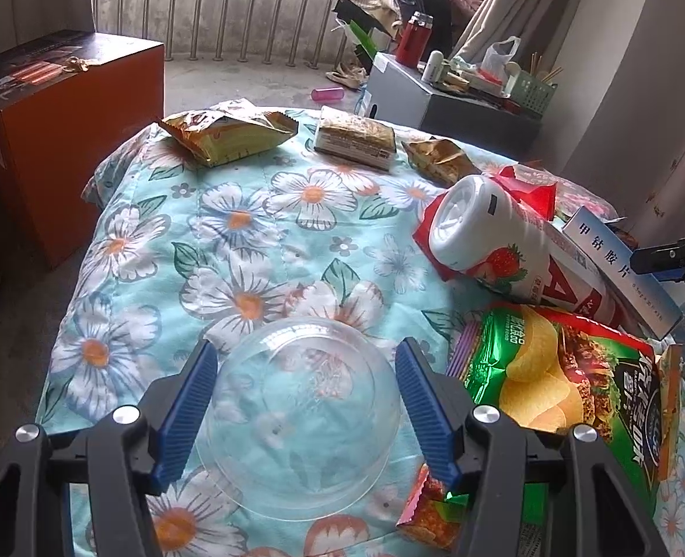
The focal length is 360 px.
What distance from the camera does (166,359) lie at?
0.15 m

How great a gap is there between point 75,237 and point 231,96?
106.4 centimetres

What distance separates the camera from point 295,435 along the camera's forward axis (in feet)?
0.46

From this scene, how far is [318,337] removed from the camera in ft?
0.56

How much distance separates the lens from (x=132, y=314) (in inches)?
6.37

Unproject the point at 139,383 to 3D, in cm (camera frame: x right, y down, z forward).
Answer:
(-9.2, 5.0, 14.2)

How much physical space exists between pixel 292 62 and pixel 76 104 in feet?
5.64

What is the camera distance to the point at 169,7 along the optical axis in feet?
4.53

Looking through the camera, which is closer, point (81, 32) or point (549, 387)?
point (549, 387)

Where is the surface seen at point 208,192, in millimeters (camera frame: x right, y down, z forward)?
(-93, -59, 233)

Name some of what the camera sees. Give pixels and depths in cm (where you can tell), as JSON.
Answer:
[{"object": "orange box", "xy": [61, 131], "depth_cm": 49.8}, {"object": "floral cloth", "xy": [248, 213], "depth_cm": 23.0}, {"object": "green chip bag", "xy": [568, 369], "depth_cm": 17.7}, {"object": "clear plastic bowl", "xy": [299, 411]}]

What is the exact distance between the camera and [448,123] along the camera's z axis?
96.3cm

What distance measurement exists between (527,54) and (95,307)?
1436 millimetres

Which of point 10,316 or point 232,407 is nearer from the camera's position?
point 232,407

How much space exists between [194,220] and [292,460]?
0.16 meters

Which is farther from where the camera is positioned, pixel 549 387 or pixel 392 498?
pixel 549 387

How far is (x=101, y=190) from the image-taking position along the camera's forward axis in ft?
1.12

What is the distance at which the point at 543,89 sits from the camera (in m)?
1.03
